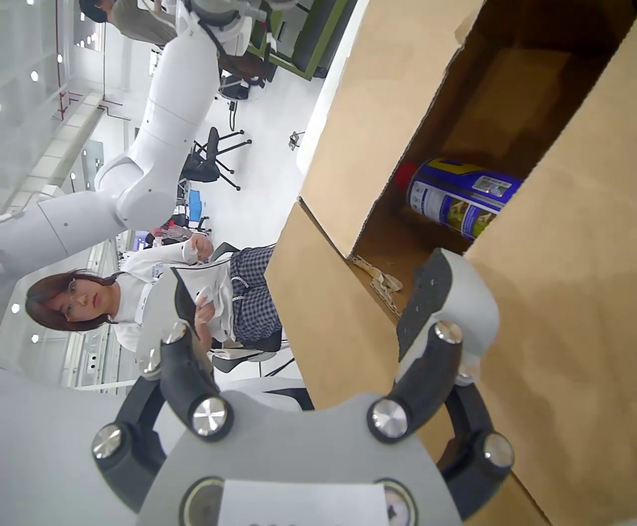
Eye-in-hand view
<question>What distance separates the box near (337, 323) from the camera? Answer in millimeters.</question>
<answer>The depth is 201 millimeters.</answer>
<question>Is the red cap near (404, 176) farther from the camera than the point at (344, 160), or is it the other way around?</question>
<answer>That would be the red cap near (404, 176).</answer>
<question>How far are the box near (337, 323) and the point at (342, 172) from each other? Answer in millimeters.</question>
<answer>I'd say 128 millimeters.</answer>
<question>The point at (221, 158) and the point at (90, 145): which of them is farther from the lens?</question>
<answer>The point at (90, 145), I'd say.</answer>
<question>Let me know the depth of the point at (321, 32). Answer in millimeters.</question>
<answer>1279 millimeters or so.</answer>
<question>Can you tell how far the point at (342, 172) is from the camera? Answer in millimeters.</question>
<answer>It's roughly 200 millimeters from the lens.</answer>
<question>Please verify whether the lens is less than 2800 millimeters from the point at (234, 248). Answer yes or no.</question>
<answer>Yes.</answer>
